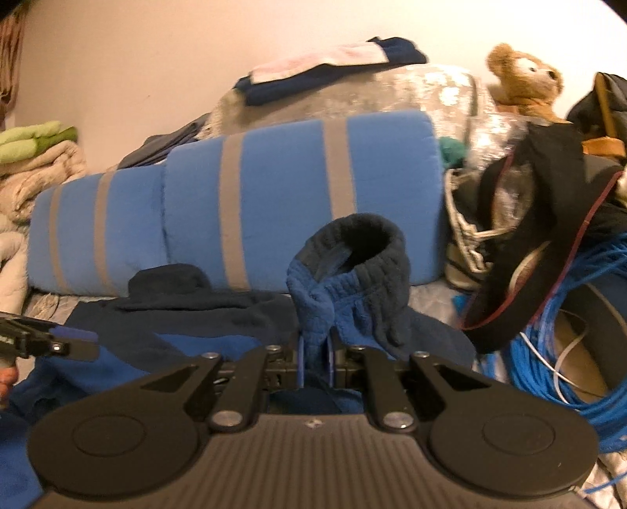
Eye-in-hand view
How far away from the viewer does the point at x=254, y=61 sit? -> The point at x=254, y=61 sits about 71.2 centimetres away.
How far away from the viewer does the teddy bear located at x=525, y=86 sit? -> The teddy bear located at x=525, y=86 sits about 49.1 centimetres away.
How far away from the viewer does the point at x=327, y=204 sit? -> The point at x=327, y=204 sits about 51.1 centimetres away.
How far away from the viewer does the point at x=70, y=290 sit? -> The point at x=70, y=290 sits about 63.0 centimetres away.
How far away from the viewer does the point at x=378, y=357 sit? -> The point at x=378, y=357 sits about 8.7 centimetres away.
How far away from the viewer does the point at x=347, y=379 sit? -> The point at x=347, y=379 sits about 9.1 centimetres away.
